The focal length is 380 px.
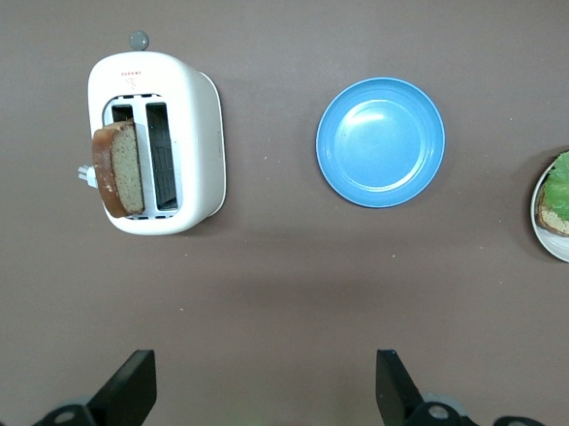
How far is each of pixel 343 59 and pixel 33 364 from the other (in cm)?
77.0

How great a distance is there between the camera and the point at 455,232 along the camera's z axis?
0.621 meters

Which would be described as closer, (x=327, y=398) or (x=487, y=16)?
(x=487, y=16)

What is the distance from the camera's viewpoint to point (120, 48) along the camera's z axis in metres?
0.590

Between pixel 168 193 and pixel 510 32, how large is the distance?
562mm

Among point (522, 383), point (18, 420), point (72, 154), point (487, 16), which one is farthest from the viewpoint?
point (18, 420)

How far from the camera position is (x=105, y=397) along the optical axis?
4.56 inches

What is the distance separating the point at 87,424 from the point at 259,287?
55.4cm

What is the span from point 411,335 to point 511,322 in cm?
17.5

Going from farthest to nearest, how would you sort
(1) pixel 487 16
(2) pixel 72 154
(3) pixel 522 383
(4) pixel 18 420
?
(4) pixel 18 420, (3) pixel 522 383, (2) pixel 72 154, (1) pixel 487 16

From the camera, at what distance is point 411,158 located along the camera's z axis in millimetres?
593

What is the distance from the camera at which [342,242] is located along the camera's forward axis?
63.1 cm

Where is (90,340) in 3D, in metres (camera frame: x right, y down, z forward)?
(-0.352, 0.232, 0.682)

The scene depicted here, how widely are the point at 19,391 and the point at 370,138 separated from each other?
0.788 metres

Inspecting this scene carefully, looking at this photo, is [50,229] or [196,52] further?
[50,229]

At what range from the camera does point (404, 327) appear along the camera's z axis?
2.145 ft

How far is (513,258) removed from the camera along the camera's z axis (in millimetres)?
625

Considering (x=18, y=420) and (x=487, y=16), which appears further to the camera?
(x=18, y=420)

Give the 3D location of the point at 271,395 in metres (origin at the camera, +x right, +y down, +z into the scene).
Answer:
(-0.023, 0.337, 0.687)

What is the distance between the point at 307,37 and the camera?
0.576 metres

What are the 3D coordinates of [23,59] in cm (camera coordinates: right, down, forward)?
(-41.3, -24.3, 59.9)

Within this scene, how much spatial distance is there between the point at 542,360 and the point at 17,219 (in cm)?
95.2

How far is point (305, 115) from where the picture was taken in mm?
597
